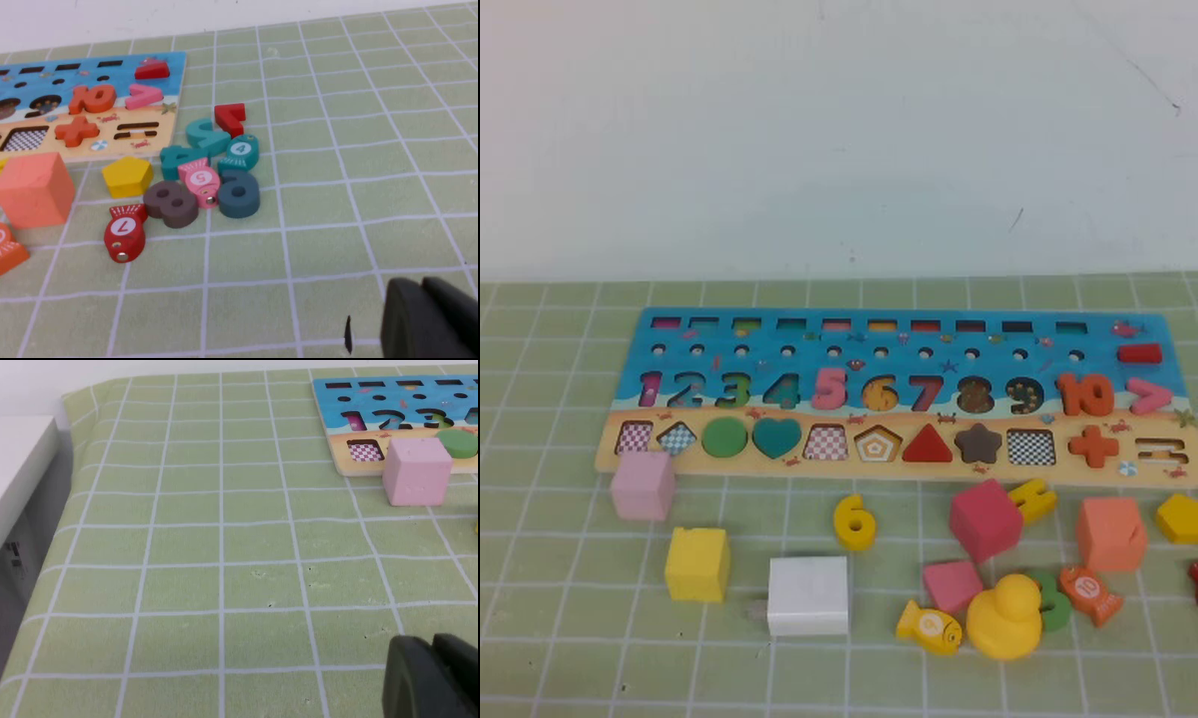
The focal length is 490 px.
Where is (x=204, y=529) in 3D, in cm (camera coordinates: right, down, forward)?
(-2.5, -0.7, 35.2)

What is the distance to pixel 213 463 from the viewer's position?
1.395 ft

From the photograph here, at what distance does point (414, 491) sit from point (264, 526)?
11.1 cm

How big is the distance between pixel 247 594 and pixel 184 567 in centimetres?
4.8

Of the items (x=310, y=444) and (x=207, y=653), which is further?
(x=310, y=444)

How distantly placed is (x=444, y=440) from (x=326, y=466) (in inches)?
3.96

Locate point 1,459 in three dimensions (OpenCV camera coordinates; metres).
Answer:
(-0.229, -0.076, 0.482)

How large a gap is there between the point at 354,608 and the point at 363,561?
43 millimetres

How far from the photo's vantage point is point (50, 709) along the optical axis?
24.0 cm

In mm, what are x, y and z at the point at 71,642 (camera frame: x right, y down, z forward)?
(-92, 57, 273)

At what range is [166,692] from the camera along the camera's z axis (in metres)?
0.247

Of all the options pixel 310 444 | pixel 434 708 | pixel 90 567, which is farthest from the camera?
pixel 310 444

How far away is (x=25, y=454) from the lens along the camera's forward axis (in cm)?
49.1

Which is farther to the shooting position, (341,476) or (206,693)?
(341,476)

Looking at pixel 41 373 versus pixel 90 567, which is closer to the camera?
pixel 90 567

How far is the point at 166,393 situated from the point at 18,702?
38.2 centimetres

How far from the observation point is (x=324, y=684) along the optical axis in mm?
249

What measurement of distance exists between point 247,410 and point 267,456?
0.096 metres

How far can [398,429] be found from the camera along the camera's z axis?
1.428 ft

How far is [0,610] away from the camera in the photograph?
2.009 ft

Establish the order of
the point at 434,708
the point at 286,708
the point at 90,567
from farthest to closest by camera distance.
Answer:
the point at 90,567, the point at 286,708, the point at 434,708

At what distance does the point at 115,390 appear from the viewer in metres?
0.544

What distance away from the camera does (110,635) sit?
276 millimetres
